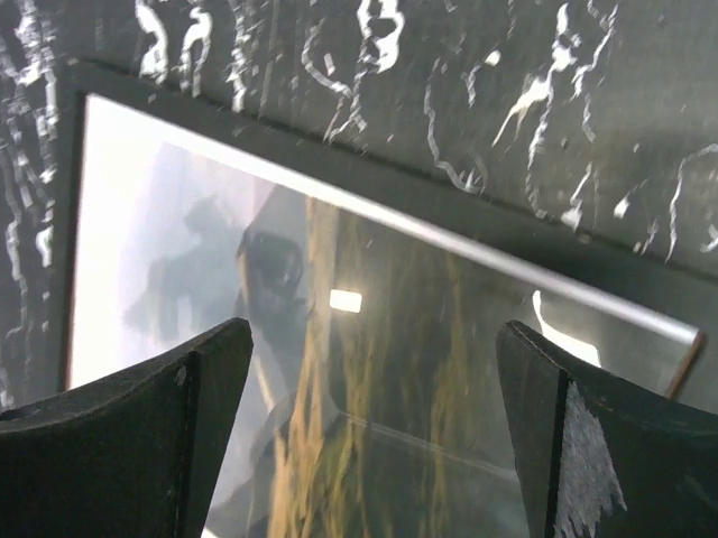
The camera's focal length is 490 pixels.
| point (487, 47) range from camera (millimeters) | 223 |
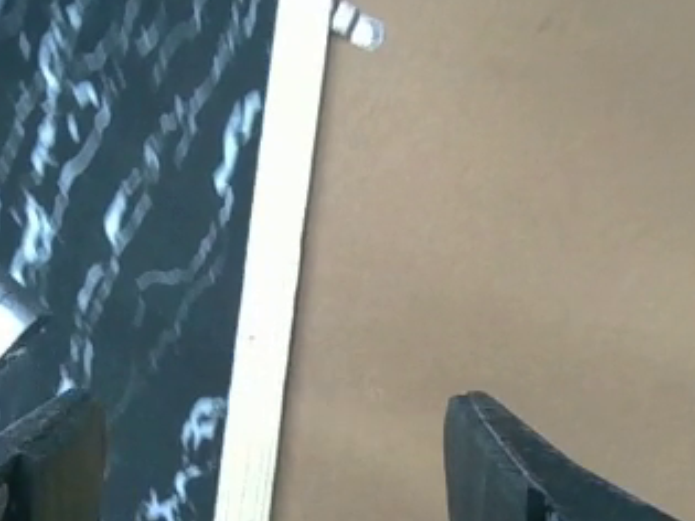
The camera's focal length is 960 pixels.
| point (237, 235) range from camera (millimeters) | 489 |
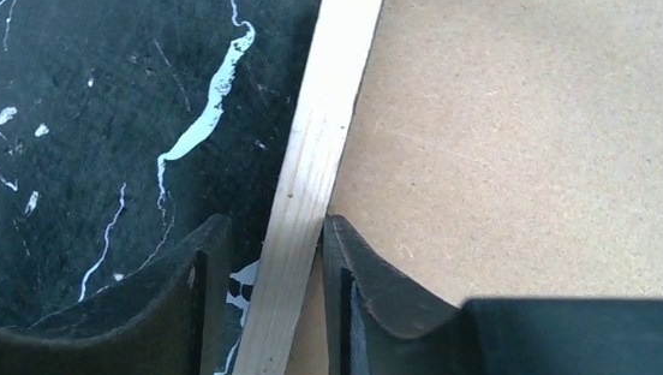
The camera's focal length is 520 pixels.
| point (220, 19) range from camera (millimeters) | 149 |
